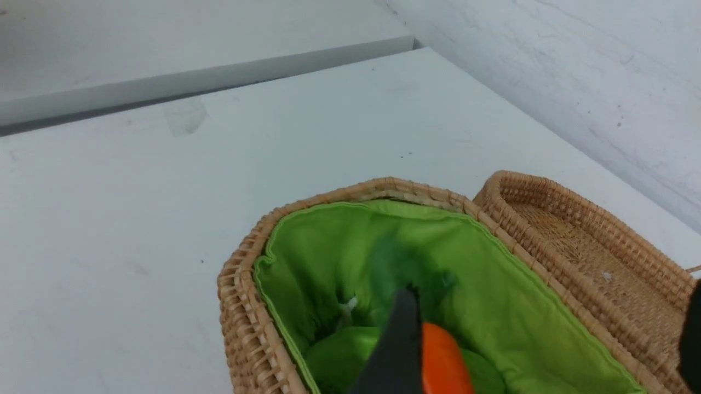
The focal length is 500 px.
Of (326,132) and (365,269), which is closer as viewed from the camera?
(365,269)

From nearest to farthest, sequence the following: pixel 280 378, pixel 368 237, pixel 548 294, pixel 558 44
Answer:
pixel 280 378 < pixel 548 294 < pixel 368 237 < pixel 558 44

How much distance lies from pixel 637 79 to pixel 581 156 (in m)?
0.111

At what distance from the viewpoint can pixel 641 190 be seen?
0.564 m

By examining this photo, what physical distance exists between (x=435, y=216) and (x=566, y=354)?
0.113 metres

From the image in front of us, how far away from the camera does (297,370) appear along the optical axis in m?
0.240

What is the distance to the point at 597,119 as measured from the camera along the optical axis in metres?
0.582

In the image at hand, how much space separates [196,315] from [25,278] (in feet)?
0.506

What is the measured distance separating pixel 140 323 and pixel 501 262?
0.912 feet

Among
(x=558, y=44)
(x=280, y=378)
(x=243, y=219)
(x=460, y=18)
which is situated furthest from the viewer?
(x=460, y=18)

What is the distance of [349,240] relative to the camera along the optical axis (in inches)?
13.59

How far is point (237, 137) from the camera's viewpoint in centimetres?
59.3

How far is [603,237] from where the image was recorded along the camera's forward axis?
0.459m

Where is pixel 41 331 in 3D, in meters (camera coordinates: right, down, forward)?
(-0.244, 0.096, 0.381)

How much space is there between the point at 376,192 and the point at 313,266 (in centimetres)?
6.8

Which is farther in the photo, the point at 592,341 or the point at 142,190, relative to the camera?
the point at 142,190

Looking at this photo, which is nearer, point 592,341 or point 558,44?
point 592,341

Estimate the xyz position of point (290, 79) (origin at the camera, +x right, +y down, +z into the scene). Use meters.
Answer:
(-0.101, -0.182, 0.713)

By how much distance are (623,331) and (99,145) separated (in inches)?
21.56

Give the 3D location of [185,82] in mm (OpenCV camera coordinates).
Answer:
(-239, -168, 679)

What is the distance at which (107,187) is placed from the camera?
51.2cm

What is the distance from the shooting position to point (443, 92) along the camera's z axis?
713mm

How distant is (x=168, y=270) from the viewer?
1.419ft
